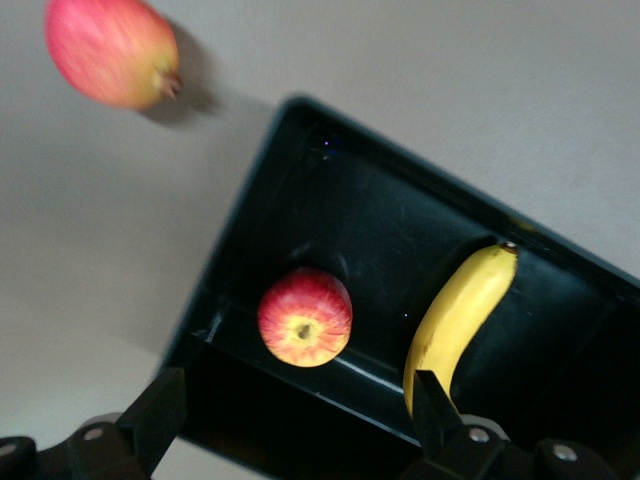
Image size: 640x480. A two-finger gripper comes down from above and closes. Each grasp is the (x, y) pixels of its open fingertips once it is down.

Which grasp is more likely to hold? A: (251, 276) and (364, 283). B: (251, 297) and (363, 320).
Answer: B

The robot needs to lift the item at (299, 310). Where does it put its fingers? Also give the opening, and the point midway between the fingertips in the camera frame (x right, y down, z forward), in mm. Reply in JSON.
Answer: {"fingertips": [[250, 298], [363, 323]], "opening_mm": 90, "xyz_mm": [-13, 52, 303]}

